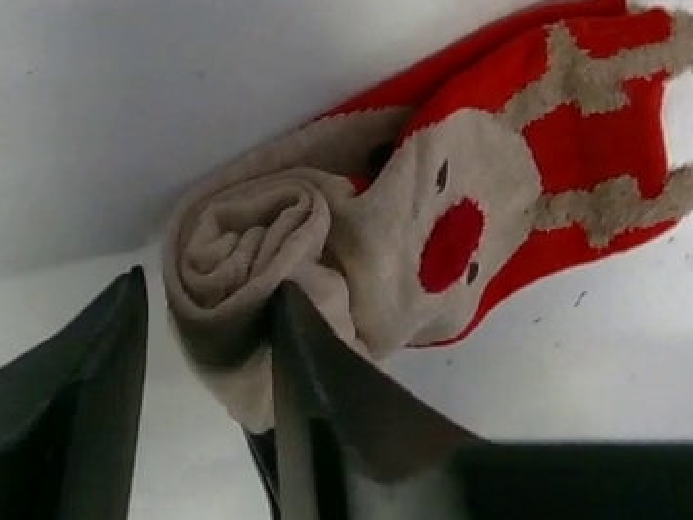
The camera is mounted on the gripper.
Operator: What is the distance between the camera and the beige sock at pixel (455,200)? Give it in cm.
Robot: 16.8 cm.
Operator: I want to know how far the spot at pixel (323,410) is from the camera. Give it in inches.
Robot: 3.3 in.
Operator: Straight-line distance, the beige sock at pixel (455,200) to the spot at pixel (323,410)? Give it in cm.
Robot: 9.2 cm.
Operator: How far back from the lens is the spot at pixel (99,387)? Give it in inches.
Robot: 3.6 in.
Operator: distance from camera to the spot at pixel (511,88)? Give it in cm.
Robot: 16.3 cm.
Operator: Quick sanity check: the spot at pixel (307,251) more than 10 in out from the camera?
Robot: No.
